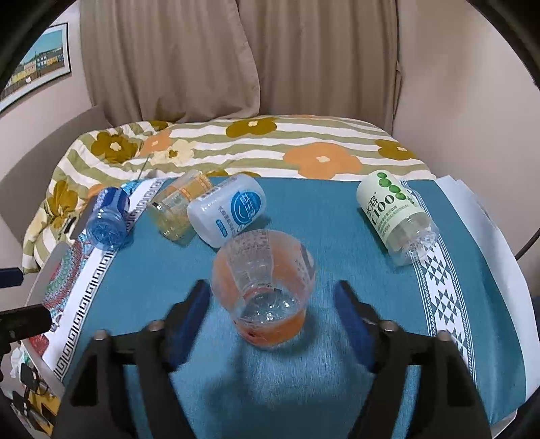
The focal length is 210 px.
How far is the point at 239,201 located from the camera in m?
0.209

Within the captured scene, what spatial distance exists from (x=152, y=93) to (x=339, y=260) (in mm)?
1545

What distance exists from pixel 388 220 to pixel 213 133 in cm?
97.8

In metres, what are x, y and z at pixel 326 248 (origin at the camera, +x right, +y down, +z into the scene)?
(0.063, 0.020, 0.223)

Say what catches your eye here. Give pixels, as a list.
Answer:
- orange-tinted clear cup (266, 290)

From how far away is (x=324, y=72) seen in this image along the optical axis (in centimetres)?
96.8

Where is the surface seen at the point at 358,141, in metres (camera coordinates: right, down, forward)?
(0.401, -0.404, 0.822)

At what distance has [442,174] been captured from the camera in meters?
0.687

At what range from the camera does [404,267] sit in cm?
19.6

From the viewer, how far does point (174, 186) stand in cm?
22.8

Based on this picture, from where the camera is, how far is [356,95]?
105.1 cm

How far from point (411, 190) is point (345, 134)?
70.3 centimetres

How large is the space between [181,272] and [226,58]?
1.238m

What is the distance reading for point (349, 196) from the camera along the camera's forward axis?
286 millimetres

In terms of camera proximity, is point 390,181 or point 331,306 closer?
point 331,306

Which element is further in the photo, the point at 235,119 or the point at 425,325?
the point at 235,119

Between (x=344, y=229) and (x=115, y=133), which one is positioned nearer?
(x=344, y=229)

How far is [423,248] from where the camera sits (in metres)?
0.191
